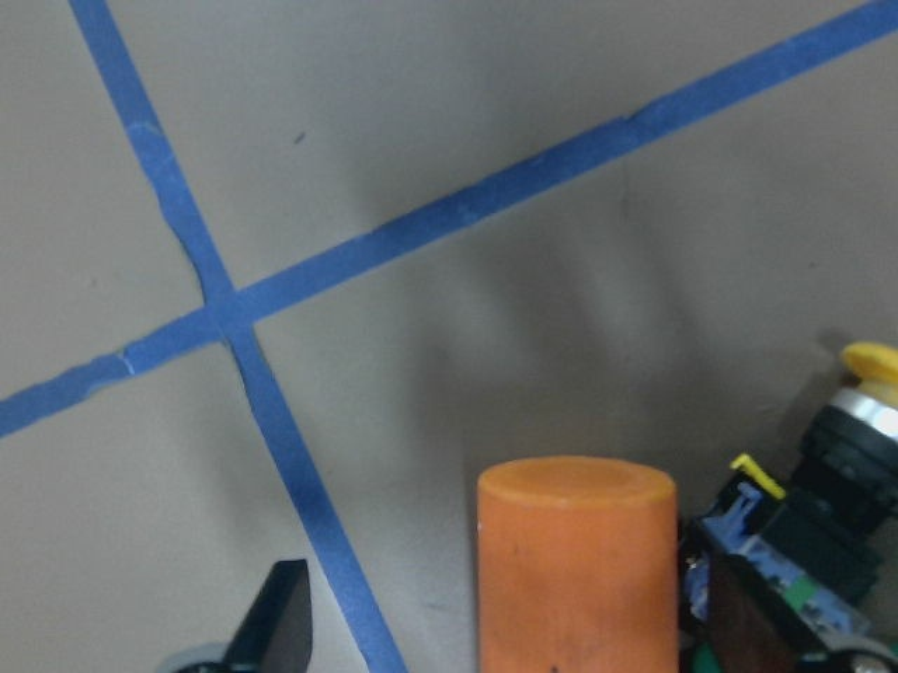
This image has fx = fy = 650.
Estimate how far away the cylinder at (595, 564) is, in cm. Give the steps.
Physical span ≈ 4.3 cm
Edges: (479, 564), (675, 564)
Apparent span = 675 - 479 = 196 px
Distance = focal length · physical span / apparent span = 650 · 4.3 / 196 = 14.3 cm
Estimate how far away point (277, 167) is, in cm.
18.0
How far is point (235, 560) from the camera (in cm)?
18.3
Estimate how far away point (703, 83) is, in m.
0.17
